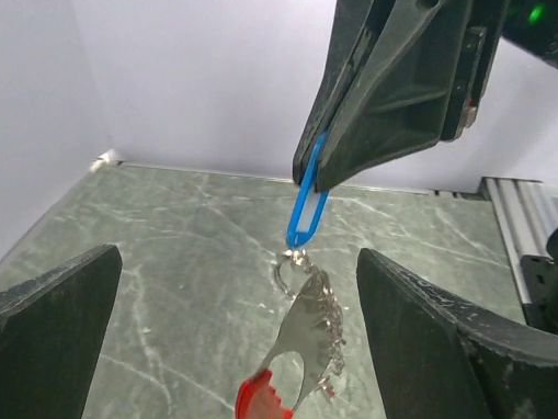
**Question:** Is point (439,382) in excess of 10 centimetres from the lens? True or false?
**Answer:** false

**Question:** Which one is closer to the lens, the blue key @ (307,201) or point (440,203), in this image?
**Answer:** Closer: the blue key @ (307,201)

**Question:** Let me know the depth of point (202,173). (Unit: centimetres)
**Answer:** Around 78.8 centimetres.

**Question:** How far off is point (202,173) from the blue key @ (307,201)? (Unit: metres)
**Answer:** Somewhere around 0.645 metres.

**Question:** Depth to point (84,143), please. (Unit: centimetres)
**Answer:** That's 79.1 centimetres.

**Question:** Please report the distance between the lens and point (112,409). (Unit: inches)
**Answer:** The depth is 17.6 inches.

